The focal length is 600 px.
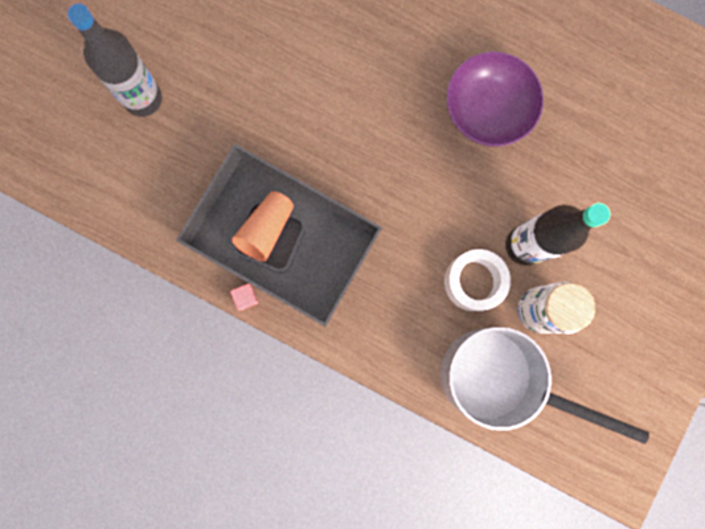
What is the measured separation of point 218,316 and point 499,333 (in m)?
0.99

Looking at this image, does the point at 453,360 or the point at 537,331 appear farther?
the point at 537,331

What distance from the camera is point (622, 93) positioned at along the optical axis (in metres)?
1.18

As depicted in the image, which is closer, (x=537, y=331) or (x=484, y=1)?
(x=537, y=331)

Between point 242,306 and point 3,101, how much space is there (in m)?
0.60

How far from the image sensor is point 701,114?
3.888 feet

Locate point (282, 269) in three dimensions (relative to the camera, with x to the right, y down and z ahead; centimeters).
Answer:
(-12.6, 0.8, 107.4)

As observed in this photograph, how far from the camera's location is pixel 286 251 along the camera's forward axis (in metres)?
1.11

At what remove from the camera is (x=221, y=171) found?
105.2cm

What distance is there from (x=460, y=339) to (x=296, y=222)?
0.37 meters

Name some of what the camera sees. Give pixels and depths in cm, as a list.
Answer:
- cup (263, 226): 103.4 cm
- bowl (495, 99): 116.3 cm
- pot (511, 382): 110.4 cm

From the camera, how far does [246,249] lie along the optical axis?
1.08 m

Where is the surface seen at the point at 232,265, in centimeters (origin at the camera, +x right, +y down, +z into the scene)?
(-22.3, 0.1, 110.3)

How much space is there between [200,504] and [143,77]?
50.31 inches

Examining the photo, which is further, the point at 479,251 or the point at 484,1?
the point at 484,1

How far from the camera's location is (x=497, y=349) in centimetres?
111.0

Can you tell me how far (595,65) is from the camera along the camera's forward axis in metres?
1.19

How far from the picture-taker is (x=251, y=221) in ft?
3.41
